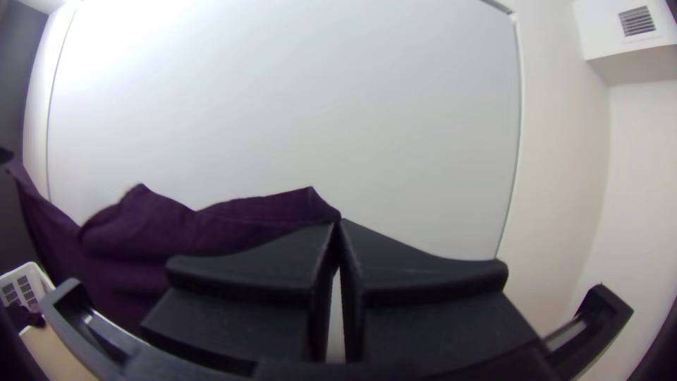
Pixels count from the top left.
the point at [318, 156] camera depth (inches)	22
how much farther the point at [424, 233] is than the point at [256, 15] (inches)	4
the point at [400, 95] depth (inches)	22
